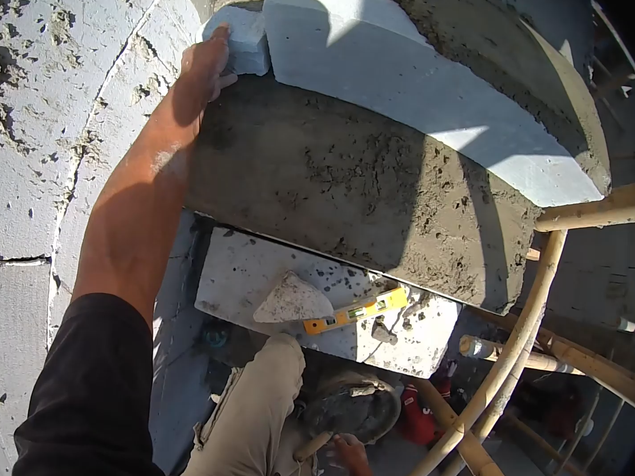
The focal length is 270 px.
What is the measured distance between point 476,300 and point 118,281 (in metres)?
0.556

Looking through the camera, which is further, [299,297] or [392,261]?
[299,297]

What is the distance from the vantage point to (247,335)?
0.806 m

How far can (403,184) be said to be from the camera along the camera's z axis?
431 millimetres

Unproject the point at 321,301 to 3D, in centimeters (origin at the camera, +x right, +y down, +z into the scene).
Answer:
(0.9, 11.3, 48.1)

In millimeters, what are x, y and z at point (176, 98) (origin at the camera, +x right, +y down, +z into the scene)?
(-142, -153, 236)

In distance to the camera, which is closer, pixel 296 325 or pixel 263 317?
pixel 263 317

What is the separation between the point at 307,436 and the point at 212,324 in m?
0.474

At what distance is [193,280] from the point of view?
0.624 metres

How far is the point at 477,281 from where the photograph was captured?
1.459 feet

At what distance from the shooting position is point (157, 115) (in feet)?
0.734

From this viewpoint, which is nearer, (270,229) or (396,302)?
(270,229)

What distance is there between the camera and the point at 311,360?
0.823m

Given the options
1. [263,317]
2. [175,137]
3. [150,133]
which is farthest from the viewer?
[263,317]

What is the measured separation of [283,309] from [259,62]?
425 mm

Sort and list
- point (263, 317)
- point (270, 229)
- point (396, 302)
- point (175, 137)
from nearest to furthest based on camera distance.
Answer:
point (175, 137) < point (270, 229) < point (263, 317) < point (396, 302)

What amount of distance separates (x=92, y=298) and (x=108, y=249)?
0.141ft

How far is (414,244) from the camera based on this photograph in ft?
1.414

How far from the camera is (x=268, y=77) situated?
1.370 ft

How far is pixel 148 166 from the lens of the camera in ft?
0.660

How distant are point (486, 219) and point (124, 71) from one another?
1.988ft

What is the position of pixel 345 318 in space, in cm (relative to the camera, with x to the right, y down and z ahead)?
(6.2, 16.8, 55.8)

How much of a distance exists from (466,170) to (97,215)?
0.546 meters
